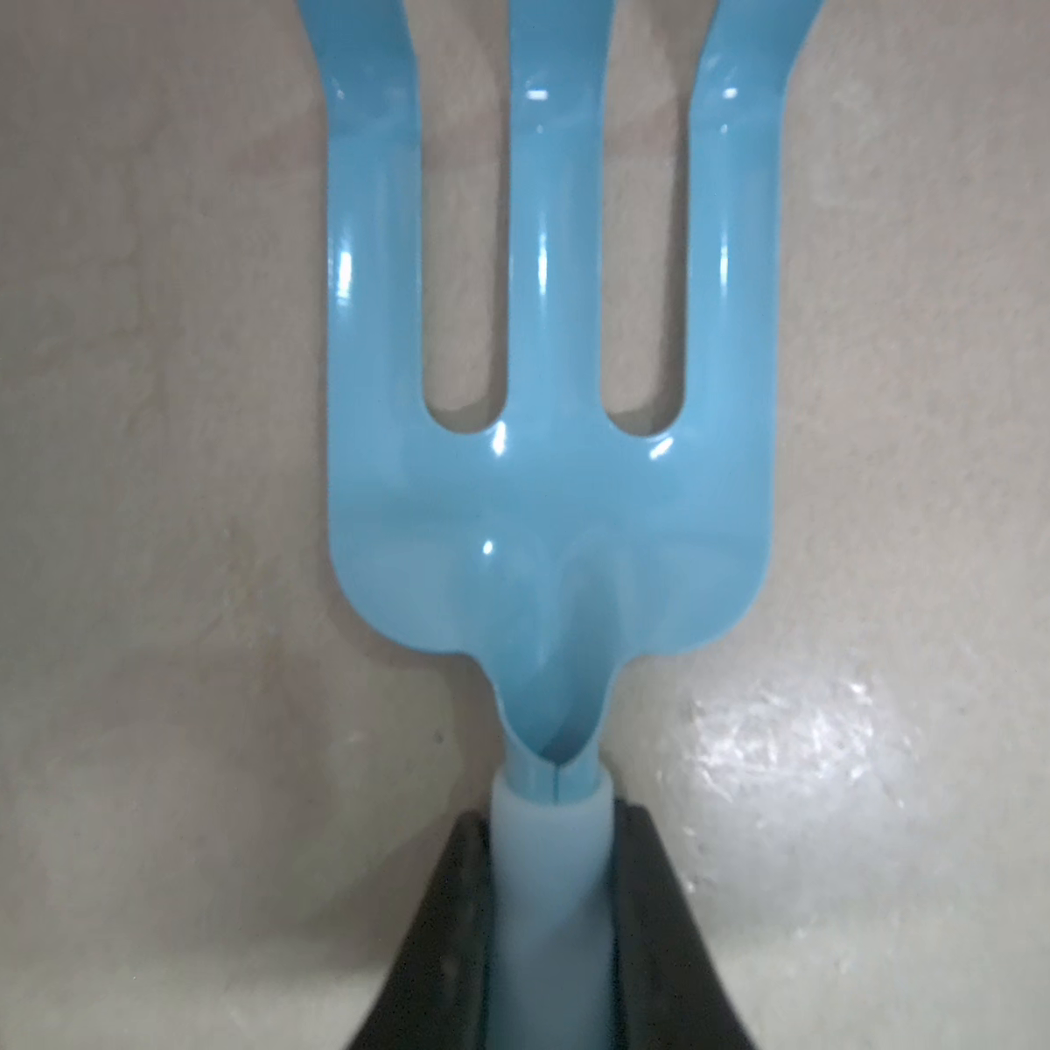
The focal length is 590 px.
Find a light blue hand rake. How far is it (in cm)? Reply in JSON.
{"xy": [551, 544], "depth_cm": 8.6}
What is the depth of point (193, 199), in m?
0.083
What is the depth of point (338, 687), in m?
0.090
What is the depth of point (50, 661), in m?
0.090
